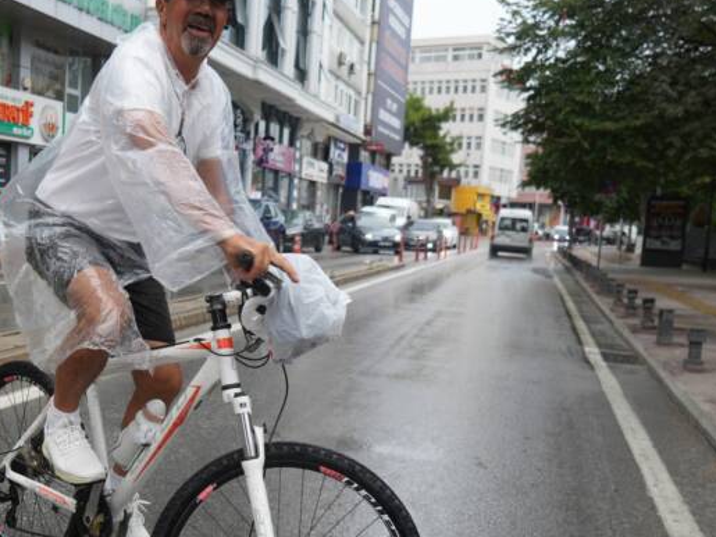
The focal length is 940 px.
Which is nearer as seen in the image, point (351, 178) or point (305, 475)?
point (305, 475)

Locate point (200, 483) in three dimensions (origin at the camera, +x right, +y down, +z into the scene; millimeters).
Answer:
(-419, 574, 2461)

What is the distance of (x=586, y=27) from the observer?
71.8ft

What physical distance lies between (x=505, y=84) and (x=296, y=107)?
949 inches

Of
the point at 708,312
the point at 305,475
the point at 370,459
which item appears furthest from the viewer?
the point at 708,312

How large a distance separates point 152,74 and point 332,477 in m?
1.23

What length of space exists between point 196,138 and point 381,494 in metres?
1.25

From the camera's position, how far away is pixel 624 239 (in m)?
66.4

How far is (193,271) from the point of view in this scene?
253 centimetres

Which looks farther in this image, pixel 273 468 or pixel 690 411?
pixel 690 411

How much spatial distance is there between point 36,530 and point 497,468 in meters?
3.06

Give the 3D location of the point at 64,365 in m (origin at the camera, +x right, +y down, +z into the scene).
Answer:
(-0.91, 0.30, 2.84)

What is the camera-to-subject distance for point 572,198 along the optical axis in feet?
125

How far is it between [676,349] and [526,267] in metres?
25.9

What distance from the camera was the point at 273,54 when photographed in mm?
45178

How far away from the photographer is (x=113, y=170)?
8.53 ft

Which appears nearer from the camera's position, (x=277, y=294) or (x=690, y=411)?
(x=277, y=294)

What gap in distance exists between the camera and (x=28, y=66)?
1027 inches

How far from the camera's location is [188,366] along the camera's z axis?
8.97 feet

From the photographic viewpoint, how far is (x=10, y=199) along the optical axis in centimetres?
319

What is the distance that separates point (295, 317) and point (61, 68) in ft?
90.4

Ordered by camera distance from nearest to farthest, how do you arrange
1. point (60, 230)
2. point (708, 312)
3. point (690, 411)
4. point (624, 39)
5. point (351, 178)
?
point (60, 230), point (690, 411), point (708, 312), point (624, 39), point (351, 178)

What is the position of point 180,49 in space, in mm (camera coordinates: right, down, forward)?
(-520, -634, 2753)
